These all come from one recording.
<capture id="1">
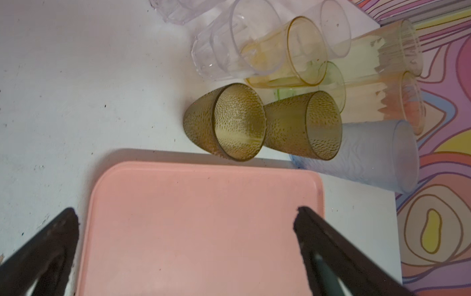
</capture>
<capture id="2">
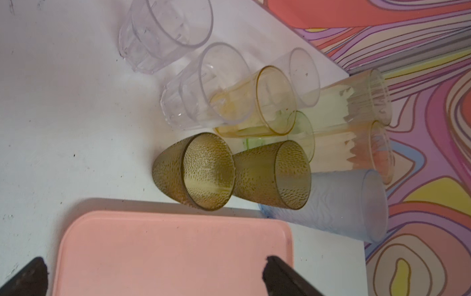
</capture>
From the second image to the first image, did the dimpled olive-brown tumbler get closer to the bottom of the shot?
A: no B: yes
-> A: no
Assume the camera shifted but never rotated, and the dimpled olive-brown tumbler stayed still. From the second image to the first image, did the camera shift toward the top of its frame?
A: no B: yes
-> A: no
